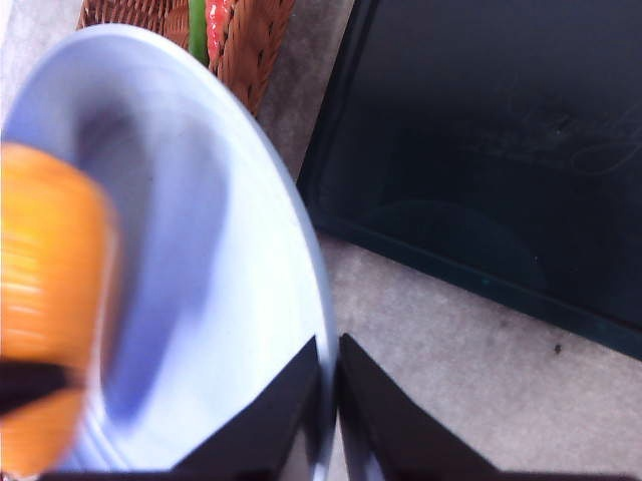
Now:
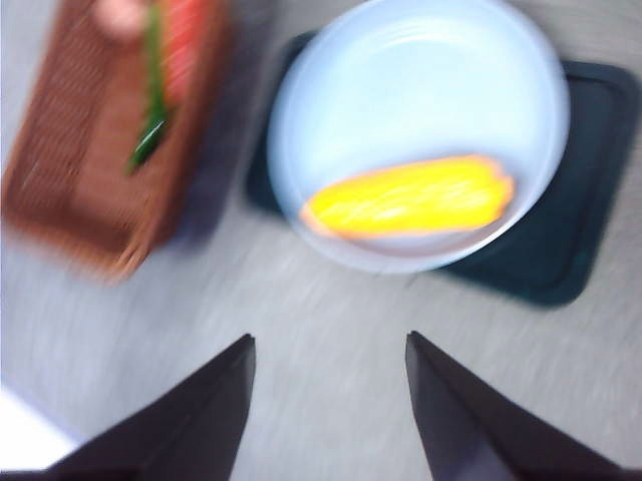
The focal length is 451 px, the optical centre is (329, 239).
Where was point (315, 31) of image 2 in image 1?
out of view
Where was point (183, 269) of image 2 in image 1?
hidden
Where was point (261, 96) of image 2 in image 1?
[328, 65]
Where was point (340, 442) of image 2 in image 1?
out of view
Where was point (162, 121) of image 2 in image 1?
hidden
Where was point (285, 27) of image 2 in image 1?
out of view
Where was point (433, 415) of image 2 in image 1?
on the gripper
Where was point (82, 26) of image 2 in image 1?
out of view
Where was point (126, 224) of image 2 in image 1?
hidden
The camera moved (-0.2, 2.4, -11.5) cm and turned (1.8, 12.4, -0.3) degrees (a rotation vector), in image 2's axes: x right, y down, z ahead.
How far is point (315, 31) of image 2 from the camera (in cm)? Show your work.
Match in image 1: out of view, so can't triangulate
Depth ≈ 38.0 cm
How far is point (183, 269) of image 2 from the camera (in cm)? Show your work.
Match in image 1: hidden, so can't triangulate
Depth ≈ 40.6 cm
